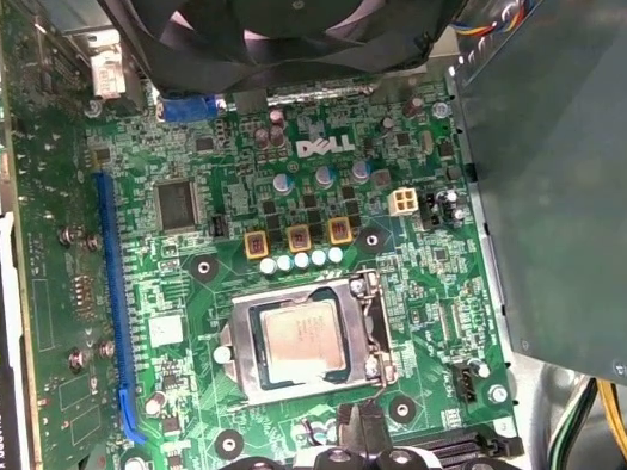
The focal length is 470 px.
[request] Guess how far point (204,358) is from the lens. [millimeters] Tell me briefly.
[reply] Point (204,358) sits 205 mm from the camera.
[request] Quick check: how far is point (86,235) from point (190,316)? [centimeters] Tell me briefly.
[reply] Point (86,235) and point (190,316) are 5.5 cm apart.
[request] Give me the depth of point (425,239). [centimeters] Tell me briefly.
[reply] Point (425,239) sits 21.6 cm from the camera.
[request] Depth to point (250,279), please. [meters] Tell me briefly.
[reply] Along the camera's viewing axis, point (250,279) is 0.209 m out.
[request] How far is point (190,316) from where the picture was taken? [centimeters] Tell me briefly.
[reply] The z-distance from the camera to point (190,316) is 20.7 cm.
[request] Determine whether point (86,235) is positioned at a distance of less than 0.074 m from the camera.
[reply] No.
